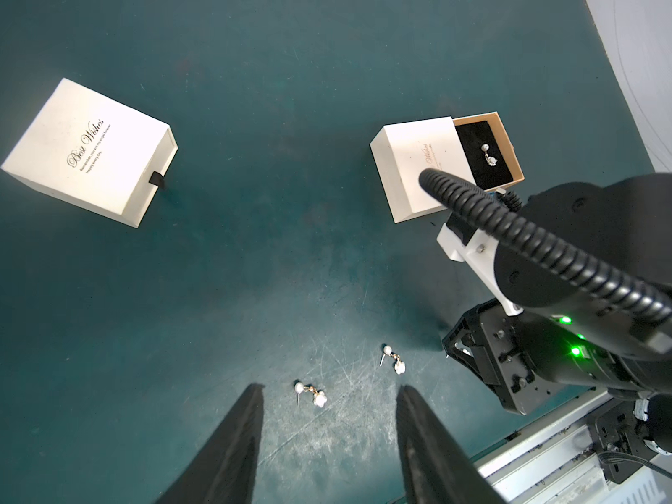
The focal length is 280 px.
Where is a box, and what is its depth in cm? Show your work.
Position in the image: (89, 151)
Edge pixels: (69, 202), (115, 101)
Apparent size = √((115 − 69)² + (202 − 101)²) = 111 px
Real size ≈ 8.1 cm
Distance = focal length × real size / apparent size = 280 × 8.1 / 111 = 20.4 cm
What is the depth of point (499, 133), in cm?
35.3
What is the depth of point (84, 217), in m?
0.230
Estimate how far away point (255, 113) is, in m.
0.291
